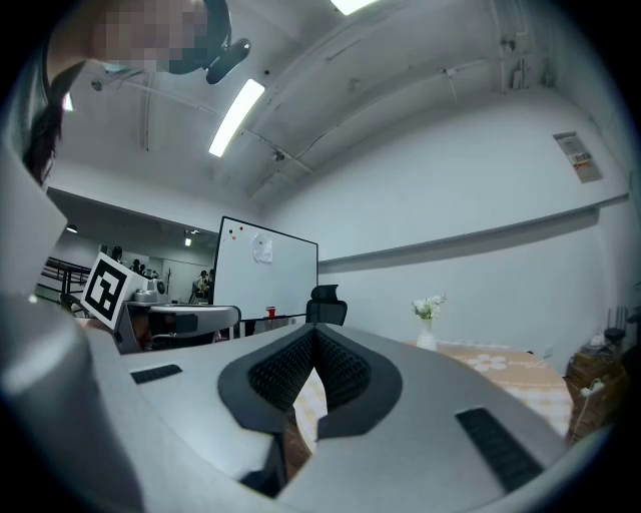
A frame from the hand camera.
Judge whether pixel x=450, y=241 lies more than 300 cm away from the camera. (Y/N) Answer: N
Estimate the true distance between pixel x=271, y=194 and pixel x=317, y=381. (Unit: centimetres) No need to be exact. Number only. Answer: 338
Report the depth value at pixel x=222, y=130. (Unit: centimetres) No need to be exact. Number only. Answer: 132
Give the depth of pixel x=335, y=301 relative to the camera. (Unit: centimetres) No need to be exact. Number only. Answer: 131
